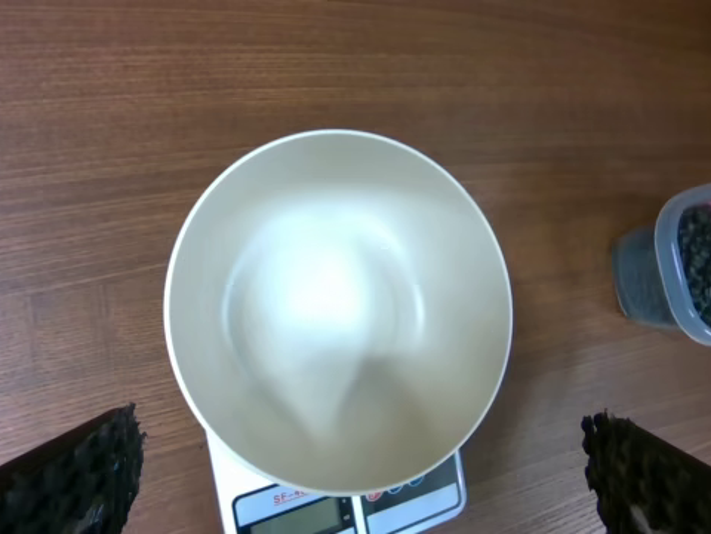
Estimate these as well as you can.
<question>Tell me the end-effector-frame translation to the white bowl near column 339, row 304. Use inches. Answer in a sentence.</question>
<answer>In the tool frame, the offset from the fingertips to the white bowl near column 339, row 304 is 0.8 in to the left, 2.9 in down and 7.1 in forward.</answer>
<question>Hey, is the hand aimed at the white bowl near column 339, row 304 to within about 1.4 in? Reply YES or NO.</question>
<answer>NO</answer>
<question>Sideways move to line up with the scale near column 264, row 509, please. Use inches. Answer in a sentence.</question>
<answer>Measured left/right from the fingertips, the scale near column 264, row 509 sits 2.5 in to the left.</answer>
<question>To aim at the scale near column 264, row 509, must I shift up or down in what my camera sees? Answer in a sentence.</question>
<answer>To line up on the scale near column 264, row 509, the camera view shows the gripper should go down.</answer>
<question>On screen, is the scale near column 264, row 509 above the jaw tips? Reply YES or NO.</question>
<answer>NO.</answer>
